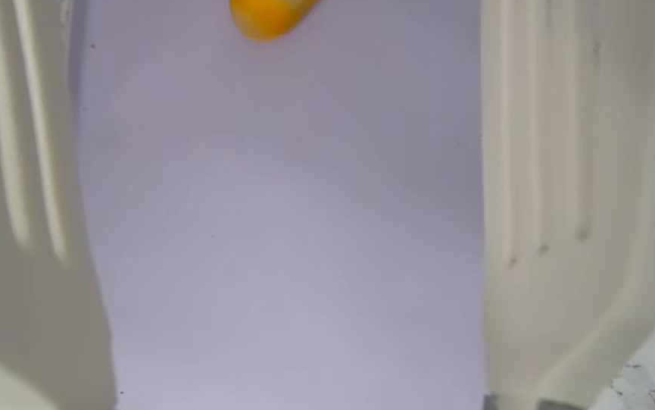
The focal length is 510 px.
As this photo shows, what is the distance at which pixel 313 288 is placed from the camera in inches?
10.89

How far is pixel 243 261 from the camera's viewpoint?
282 mm

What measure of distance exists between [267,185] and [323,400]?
4.54 inches

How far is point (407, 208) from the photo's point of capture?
28.3 cm

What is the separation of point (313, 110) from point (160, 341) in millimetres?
148

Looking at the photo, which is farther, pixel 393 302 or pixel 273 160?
pixel 273 160

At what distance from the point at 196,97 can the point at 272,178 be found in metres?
0.063

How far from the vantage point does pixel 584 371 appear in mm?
64

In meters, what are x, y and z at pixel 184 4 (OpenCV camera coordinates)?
(-0.083, -0.106, 0.316)

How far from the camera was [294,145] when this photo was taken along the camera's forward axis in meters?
0.294

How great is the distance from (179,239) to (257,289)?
5.1 centimetres

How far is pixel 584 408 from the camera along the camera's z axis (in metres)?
0.065

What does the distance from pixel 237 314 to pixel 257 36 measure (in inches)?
5.72

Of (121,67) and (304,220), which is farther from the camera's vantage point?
(121,67)

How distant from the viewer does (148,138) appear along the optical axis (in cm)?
30.1

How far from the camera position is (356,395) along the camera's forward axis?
263 mm

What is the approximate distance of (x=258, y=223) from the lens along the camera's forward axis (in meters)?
0.286

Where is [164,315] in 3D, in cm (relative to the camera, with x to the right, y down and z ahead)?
(-9.0, 5.9, 27.9)

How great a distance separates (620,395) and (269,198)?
0.215m

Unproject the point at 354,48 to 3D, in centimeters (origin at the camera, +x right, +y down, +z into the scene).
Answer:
(1.5, -8.0, 30.4)

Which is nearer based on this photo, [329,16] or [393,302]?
[393,302]
